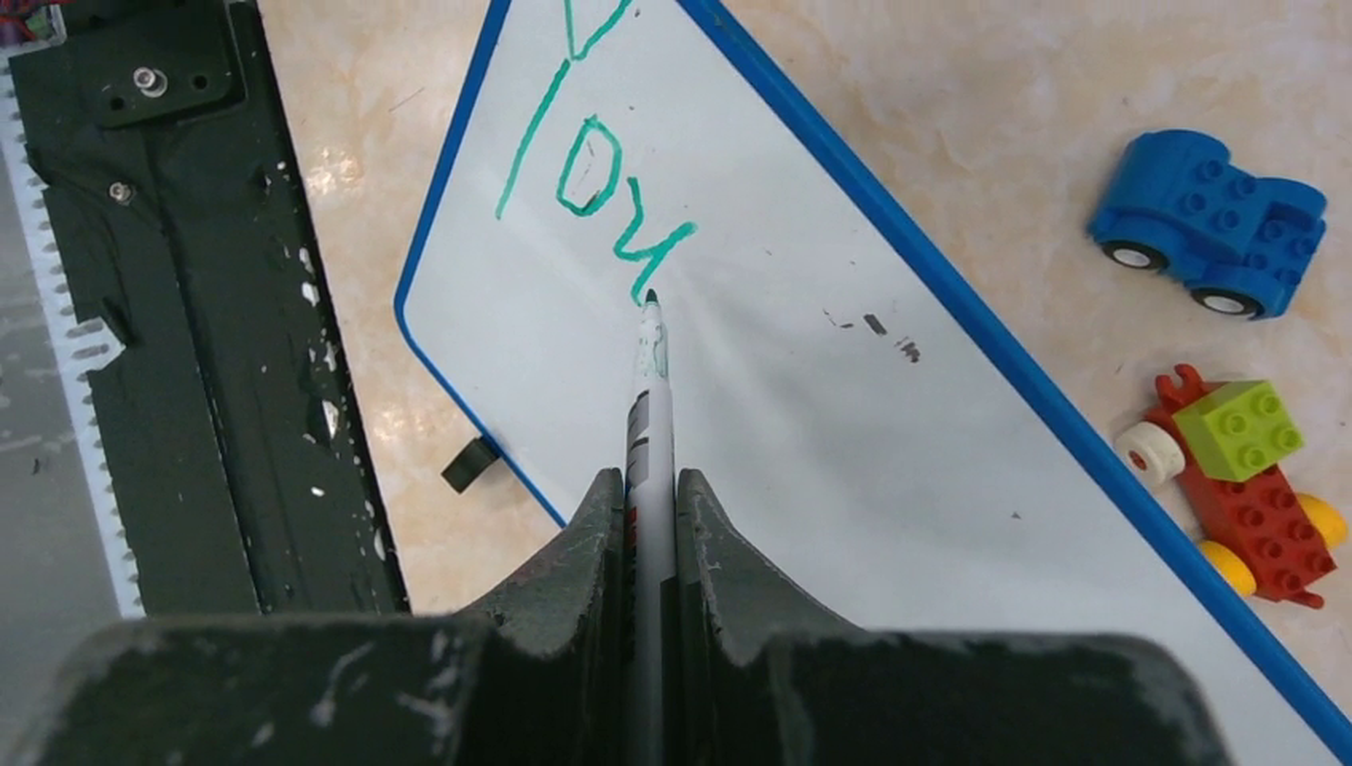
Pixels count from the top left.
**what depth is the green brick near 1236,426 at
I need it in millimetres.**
283

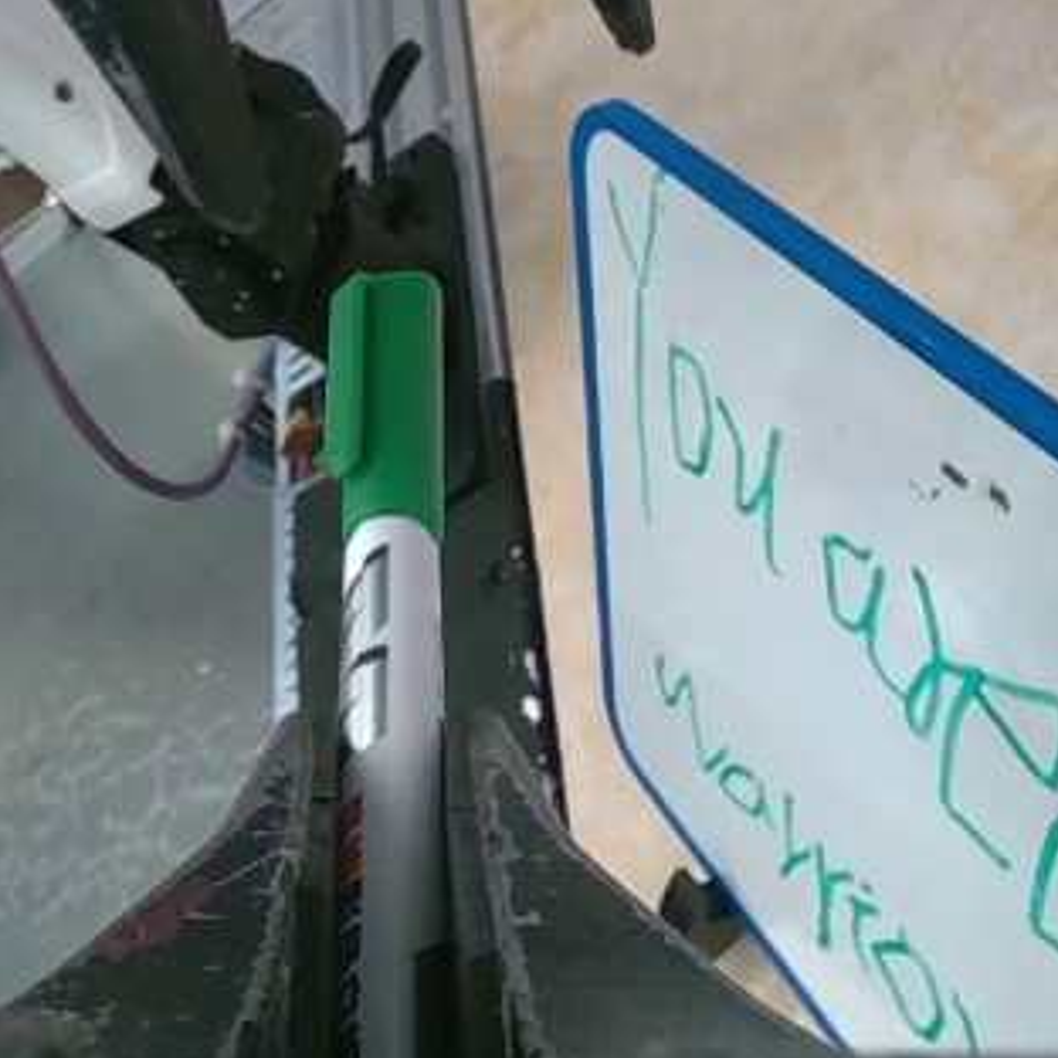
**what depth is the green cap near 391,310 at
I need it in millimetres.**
176

